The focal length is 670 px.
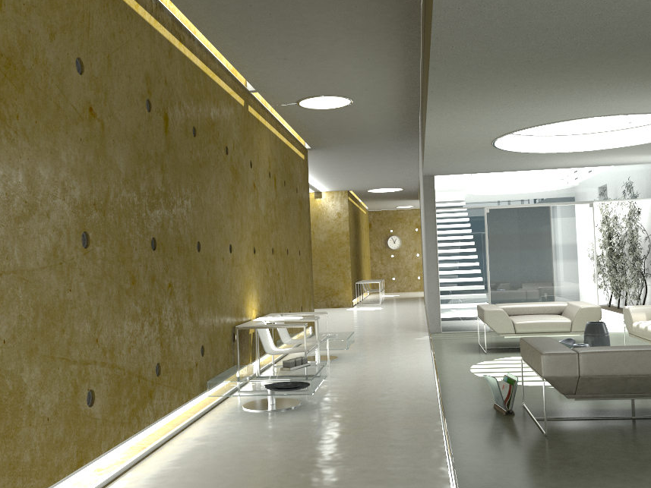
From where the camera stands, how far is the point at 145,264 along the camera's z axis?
469cm

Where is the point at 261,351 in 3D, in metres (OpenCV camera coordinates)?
(-0.75, 1.26, 7.95)

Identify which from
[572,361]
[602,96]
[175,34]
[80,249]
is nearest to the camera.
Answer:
[80,249]

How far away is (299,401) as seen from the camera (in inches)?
241

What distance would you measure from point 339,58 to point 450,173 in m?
5.09

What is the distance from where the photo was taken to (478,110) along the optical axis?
6601 mm

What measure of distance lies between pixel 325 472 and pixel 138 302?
1.67 metres

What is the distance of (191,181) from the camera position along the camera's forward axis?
5748 mm

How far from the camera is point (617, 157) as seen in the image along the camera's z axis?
10.3m

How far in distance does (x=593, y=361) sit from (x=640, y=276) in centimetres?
795

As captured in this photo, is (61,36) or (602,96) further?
(602,96)

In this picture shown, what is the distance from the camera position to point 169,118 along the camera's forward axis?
5297 millimetres

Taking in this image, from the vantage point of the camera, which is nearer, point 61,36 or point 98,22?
point 61,36

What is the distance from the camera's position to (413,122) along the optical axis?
9996mm

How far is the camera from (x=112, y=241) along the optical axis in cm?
421

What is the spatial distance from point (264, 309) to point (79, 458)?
4.58 m

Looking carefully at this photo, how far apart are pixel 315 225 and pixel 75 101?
15.3 meters

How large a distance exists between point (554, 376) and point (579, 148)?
224 inches

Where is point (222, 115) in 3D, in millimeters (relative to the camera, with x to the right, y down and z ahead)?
(-1027, -1287, 6783)

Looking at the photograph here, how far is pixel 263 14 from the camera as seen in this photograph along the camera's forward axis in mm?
5490

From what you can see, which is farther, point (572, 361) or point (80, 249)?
point (572, 361)

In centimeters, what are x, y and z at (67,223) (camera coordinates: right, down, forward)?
(-140, -11, 368)

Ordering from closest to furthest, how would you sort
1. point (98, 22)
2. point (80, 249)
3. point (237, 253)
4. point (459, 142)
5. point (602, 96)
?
1. point (80, 249)
2. point (98, 22)
3. point (602, 96)
4. point (237, 253)
5. point (459, 142)
